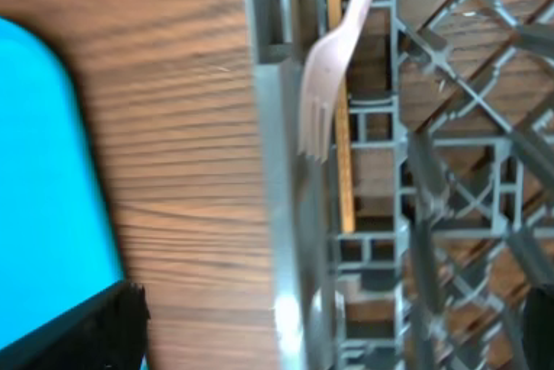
The left-right offset of the white plastic fork near x=346, y=22 with respect to the end effector is 0.004 meters right.
From the hand camera's perspective, the white plastic fork near x=346, y=22 is offset from the gripper centerline by 0.033 meters up.
Along the camera's viewing axis, the white plastic fork near x=346, y=22 is 0.192 meters out.
